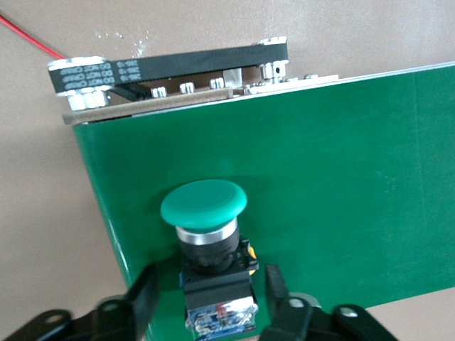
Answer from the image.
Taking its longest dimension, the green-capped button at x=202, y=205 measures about 1.6 in.
